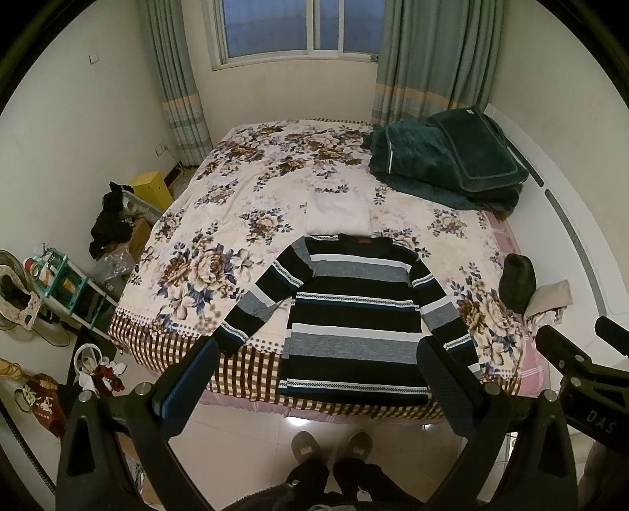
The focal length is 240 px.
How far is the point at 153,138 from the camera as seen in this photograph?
1.56m

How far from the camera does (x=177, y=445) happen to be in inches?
33.03

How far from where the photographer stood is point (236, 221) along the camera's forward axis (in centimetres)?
97.9

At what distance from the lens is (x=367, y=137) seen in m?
1.28

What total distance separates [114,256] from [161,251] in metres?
0.67

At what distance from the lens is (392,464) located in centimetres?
81.4

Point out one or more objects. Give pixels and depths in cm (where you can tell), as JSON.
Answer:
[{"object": "flowered bed", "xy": [220, 236], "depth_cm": 93.6}, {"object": "beige garment", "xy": [550, 297]}, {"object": "dark green folded blanket", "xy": [444, 161], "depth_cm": 96.6}, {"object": "folded white cloth", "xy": [337, 214], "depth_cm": 93.4}, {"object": "dark hat", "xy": [517, 281], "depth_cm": 74.5}]

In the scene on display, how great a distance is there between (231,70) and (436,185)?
5.672ft

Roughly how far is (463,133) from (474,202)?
15.30 inches

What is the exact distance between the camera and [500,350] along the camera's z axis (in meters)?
0.66

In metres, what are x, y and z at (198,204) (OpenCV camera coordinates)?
(-0.578, -0.312, 1.056)

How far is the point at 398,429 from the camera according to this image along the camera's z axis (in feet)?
3.01

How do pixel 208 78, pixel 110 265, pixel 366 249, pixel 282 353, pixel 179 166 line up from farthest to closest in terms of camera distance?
1. pixel 179 166
2. pixel 208 78
3. pixel 110 265
4. pixel 366 249
5. pixel 282 353

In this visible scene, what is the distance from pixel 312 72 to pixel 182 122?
1176 millimetres

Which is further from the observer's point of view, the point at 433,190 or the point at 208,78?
the point at 208,78

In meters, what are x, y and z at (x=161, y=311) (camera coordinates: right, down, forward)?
(-0.579, 0.161, 0.758)

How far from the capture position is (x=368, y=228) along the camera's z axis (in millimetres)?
923

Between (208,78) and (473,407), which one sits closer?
(473,407)
